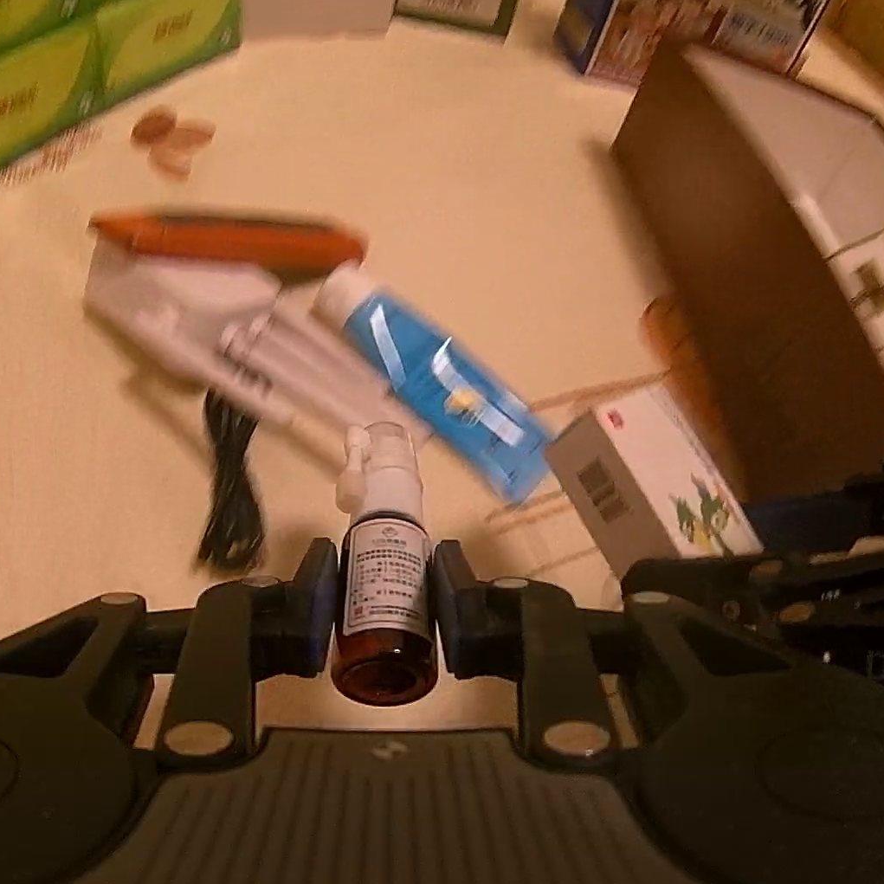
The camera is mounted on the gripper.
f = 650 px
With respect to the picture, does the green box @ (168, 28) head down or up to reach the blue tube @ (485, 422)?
down
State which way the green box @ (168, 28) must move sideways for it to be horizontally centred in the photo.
right
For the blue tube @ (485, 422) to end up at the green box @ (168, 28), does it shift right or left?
left
